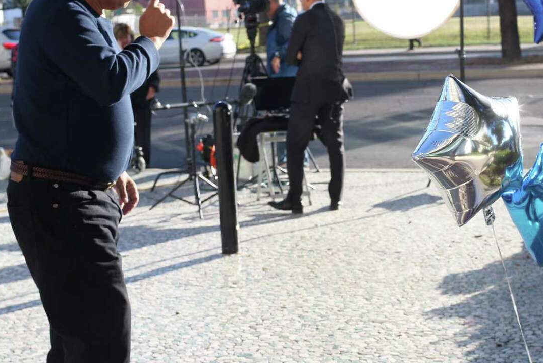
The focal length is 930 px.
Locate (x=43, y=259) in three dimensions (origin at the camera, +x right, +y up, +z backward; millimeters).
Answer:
(-795, -274, -3306)

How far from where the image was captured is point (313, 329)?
511 cm

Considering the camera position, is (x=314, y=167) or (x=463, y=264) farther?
(x=314, y=167)

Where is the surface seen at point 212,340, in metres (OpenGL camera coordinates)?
(-0.32, -0.86, -5.03)

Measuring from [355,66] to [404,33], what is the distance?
53.2ft

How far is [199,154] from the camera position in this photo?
10.4 meters

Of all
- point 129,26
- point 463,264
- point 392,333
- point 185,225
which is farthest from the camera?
point 129,26

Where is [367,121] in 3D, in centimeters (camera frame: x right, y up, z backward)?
(143, 89, -1381)

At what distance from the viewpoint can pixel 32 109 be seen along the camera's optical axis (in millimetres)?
3265

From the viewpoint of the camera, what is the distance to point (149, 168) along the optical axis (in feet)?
34.5

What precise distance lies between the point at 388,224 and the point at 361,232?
0.32 m

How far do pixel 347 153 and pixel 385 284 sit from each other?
548 centimetres

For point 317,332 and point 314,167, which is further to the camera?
point 314,167

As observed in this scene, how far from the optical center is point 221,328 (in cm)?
521

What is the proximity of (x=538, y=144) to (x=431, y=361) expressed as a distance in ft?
22.2

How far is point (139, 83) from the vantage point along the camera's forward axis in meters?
3.27

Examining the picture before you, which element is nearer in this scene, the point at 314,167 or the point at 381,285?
the point at 381,285

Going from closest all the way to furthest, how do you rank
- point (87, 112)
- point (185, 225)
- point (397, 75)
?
point (87, 112), point (185, 225), point (397, 75)

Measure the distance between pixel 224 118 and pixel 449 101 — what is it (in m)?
3.66

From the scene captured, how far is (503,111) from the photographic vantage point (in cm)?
360

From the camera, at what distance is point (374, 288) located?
228 inches

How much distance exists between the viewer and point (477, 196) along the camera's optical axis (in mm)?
3525

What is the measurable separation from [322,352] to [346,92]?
11.5 ft
